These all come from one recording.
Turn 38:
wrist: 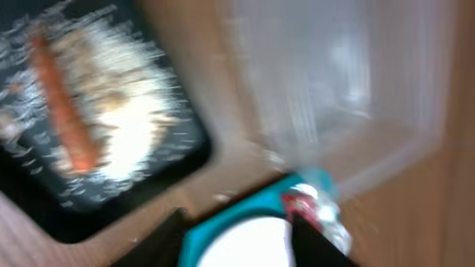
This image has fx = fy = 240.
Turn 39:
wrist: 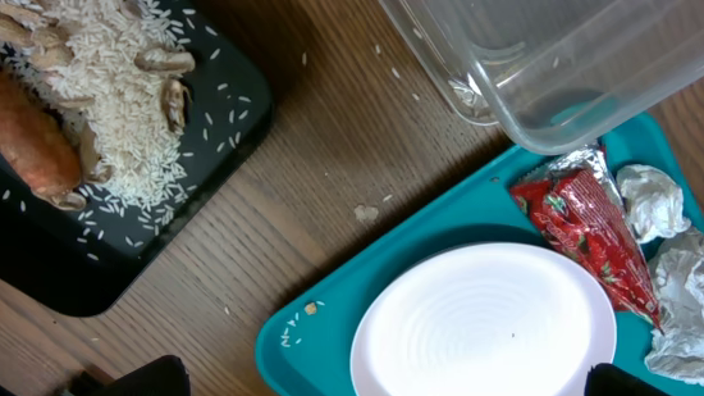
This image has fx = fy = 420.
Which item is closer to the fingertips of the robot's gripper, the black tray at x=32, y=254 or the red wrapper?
The red wrapper

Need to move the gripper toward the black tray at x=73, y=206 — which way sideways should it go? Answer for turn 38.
Left

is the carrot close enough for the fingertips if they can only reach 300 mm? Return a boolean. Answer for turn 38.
True

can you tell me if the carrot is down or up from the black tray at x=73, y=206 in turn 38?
Up

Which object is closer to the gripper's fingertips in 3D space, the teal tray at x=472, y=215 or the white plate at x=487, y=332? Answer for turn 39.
The teal tray

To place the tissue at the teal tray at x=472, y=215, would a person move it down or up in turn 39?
Up

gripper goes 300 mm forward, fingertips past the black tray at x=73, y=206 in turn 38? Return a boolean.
True

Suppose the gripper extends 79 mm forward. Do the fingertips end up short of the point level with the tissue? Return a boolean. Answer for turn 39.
True

